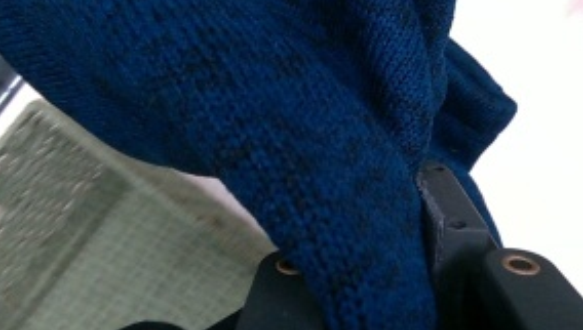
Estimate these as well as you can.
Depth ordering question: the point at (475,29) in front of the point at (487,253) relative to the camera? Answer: no
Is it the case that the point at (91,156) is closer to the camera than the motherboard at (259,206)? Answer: I'd need a view that shows the motherboard, and this one doesn't.
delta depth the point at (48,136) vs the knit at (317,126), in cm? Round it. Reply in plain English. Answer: The extra depth of the point at (48,136) over the knit at (317,126) is 30 cm.
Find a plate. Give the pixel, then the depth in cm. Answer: I don't see a plate.
